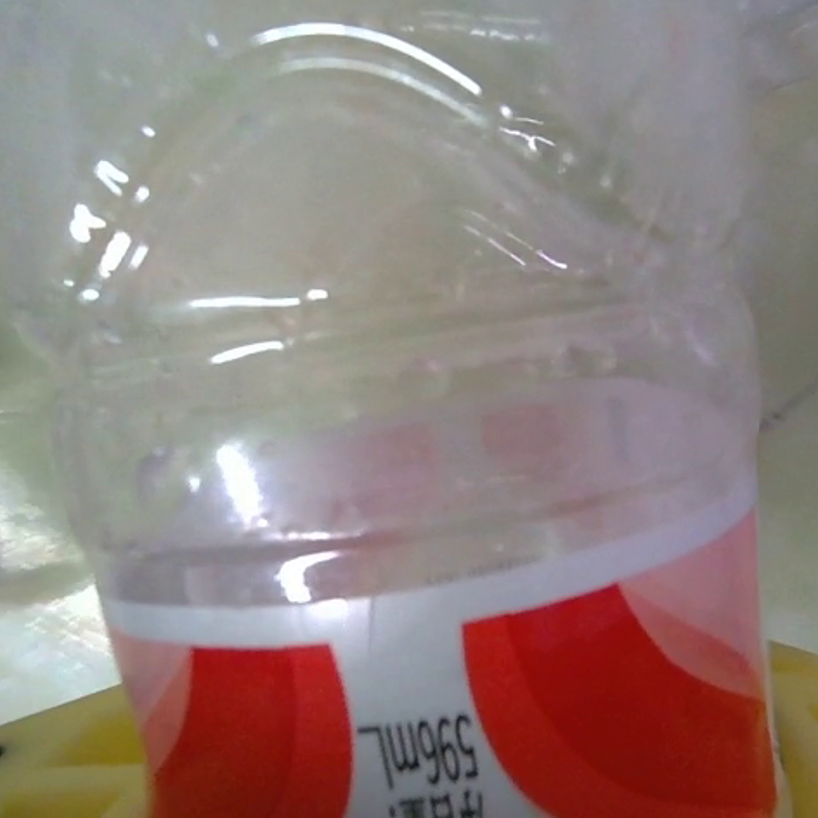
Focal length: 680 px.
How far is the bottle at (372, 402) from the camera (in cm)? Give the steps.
Real span ~ 16.8 cm
Opposite edges: (58, 416), (756, 385)
Span in pixels = sqrt((756 - 58)**2 + (416 - 385)**2) = 699 px
Depth = focal length * real span / span in pixels = 680 * 16.8 / 699 = 16.3 cm
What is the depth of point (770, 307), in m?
0.163
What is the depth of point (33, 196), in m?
0.158
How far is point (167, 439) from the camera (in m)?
0.161
